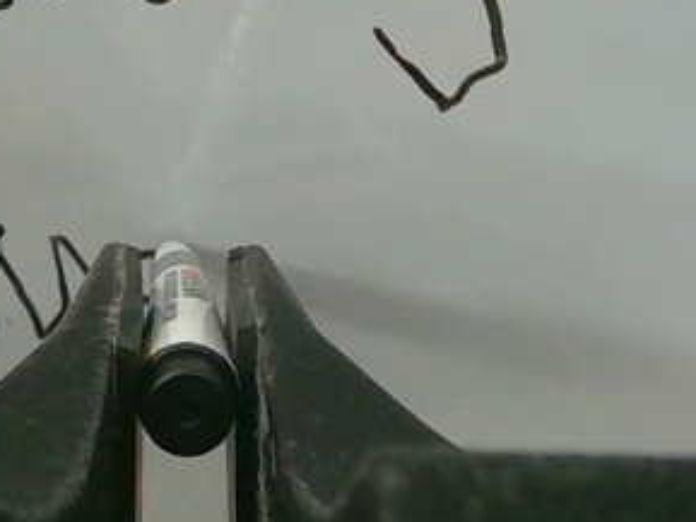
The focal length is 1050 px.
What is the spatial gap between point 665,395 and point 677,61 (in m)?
0.089

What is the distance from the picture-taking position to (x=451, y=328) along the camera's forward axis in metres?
0.241

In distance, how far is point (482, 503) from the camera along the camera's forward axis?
0.123 feet

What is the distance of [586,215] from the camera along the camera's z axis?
0.718ft

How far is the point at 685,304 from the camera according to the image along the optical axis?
23.4 cm

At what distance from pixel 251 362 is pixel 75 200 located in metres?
0.126

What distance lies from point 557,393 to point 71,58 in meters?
0.135

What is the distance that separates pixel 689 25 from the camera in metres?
0.190

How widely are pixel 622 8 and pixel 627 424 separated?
111 millimetres

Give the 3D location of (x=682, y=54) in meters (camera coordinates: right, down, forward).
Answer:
(0.059, -0.037, 0.194)

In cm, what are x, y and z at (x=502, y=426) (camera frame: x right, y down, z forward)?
(3.5, 3.9, 26.2)

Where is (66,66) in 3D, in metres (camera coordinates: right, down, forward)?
(-0.055, -0.038, 0.197)

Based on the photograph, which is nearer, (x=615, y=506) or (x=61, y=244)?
(x=615, y=506)

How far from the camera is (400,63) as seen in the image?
196mm

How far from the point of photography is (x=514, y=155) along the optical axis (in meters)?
0.209

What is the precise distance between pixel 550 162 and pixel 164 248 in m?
0.081

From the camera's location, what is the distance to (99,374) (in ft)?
0.312

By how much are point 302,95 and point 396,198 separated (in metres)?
0.031

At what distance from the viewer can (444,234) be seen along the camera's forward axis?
223 millimetres

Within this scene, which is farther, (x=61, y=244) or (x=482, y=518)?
(x=61, y=244)
